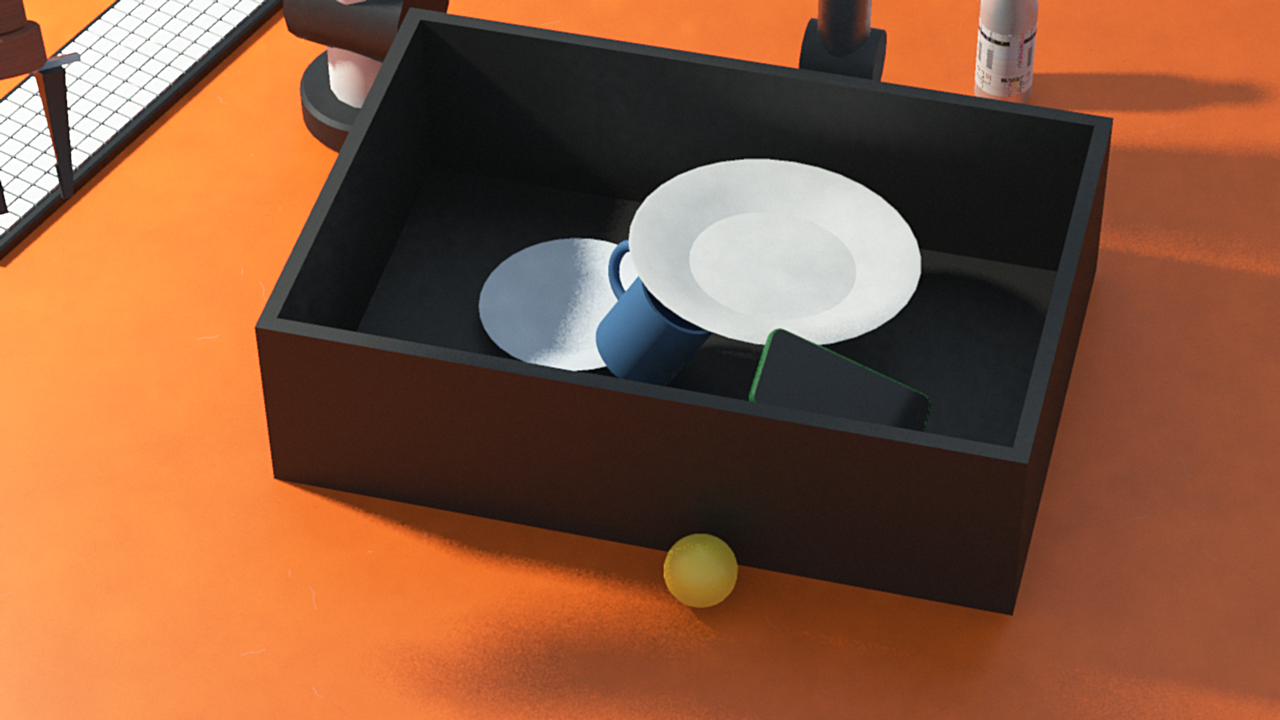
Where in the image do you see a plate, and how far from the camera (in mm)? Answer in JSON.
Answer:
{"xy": [552, 302], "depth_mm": 2877}

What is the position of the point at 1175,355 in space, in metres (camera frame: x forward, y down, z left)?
(2.833, -0.004, -0.443)

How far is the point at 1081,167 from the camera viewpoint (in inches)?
110.85

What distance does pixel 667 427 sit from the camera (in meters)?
2.586

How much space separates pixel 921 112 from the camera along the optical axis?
9.248 feet

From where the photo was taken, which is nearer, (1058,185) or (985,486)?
(985,486)

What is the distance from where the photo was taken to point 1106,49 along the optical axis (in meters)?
3.115

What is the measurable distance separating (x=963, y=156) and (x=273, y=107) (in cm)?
64.3

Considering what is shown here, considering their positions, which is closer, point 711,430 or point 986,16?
point 711,430

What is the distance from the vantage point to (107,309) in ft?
9.475

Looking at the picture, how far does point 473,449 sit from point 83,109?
23.91 inches

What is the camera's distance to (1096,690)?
2580 millimetres

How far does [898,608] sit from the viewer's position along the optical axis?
2.641 m

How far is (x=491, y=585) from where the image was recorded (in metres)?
2.662

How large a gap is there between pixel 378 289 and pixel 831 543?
0.498 metres

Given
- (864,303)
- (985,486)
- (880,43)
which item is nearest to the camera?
(985,486)

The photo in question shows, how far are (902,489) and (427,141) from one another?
0.631 m

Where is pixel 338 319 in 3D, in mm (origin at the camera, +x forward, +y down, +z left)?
(2802, -33, 247)
